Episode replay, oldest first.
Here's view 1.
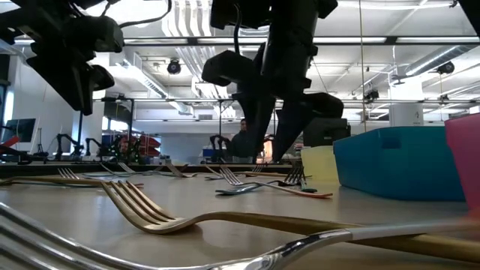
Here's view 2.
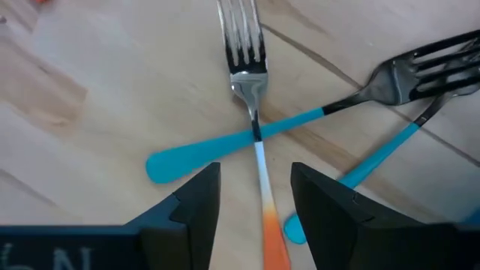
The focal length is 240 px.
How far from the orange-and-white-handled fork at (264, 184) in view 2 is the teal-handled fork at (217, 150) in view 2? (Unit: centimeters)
about 3.5 centimetres
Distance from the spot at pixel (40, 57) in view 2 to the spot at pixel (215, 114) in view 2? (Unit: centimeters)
about 12.0 centimetres
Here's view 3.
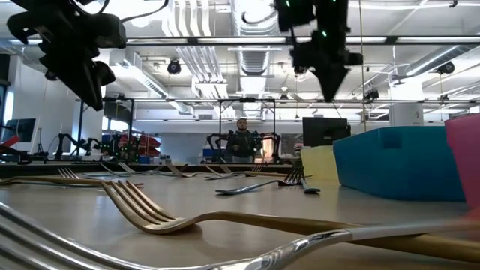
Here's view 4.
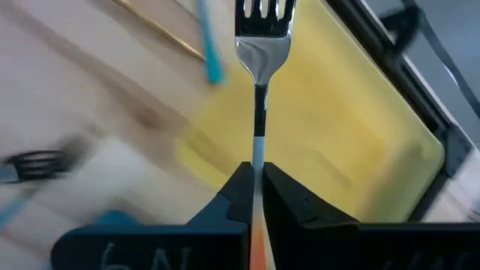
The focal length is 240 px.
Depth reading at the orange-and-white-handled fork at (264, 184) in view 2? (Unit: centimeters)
about 15.0 centimetres
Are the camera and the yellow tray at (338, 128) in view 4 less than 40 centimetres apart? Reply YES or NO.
YES
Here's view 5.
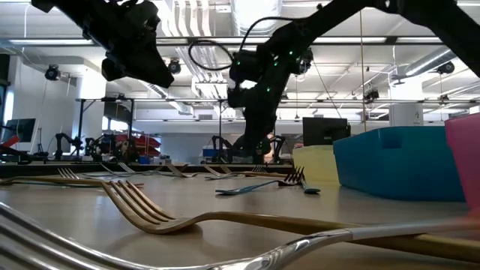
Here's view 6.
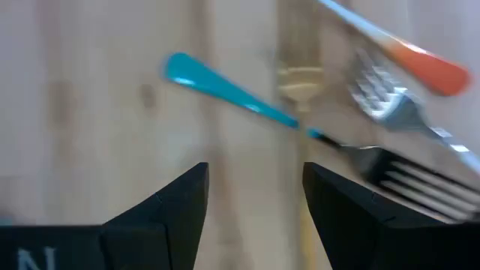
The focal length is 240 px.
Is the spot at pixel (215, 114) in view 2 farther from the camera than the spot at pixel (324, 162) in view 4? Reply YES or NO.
NO
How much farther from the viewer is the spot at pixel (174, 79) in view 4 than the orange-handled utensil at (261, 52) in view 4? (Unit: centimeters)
about 15.4 centimetres
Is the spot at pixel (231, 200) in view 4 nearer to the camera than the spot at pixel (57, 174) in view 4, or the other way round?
the spot at pixel (231, 200) in view 4
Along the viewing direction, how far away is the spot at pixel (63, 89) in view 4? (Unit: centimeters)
about 22.3 centimetres
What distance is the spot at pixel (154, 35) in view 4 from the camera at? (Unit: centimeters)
about 24.0 centimetres
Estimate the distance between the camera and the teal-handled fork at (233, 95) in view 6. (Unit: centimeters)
about 16.5 centimetres
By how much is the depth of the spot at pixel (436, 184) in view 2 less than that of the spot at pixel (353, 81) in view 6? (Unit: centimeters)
2.4 centimetres
